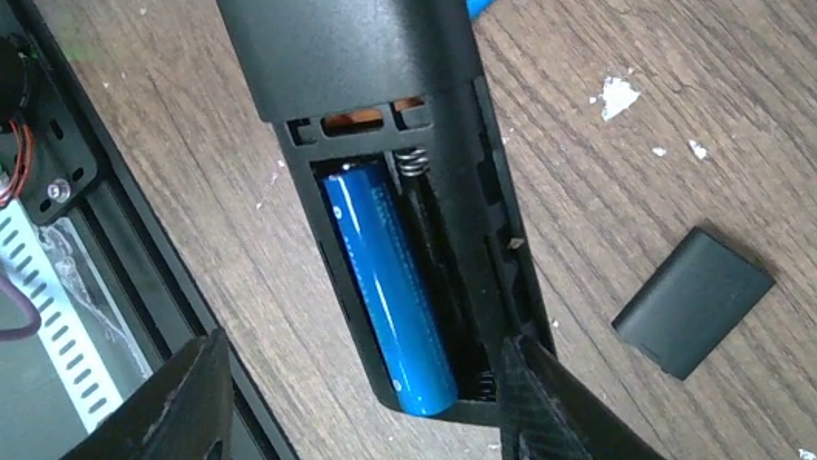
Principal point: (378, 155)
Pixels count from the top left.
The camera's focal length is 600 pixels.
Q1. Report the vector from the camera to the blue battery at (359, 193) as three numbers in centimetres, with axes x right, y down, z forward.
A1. (-0.3, 0.6, 9.7)

